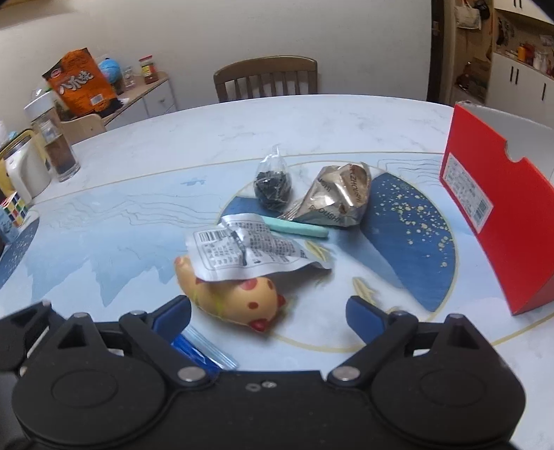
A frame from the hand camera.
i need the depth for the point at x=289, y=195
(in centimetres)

29.2 cm

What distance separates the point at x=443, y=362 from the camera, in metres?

0.050 m

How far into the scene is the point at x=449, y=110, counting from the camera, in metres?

0.501 m

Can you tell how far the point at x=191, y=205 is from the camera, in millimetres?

299 mm

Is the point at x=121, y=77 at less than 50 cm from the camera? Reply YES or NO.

NO

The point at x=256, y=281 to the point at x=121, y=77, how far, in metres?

1.336 m

